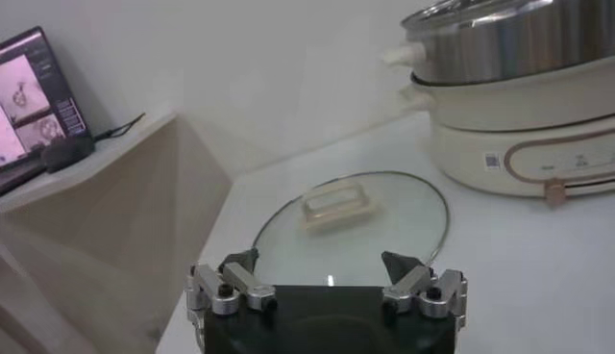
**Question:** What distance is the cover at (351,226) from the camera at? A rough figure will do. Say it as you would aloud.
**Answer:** forty-four centimetres

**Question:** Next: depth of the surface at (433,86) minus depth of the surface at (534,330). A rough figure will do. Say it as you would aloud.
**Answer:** twelve centimetres

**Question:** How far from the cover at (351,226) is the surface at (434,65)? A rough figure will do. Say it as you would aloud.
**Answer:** twenty-three centimetres

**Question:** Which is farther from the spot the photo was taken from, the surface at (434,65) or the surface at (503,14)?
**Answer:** the surface at (434,65)

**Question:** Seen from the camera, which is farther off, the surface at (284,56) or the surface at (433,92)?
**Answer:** the surface at (284,56)

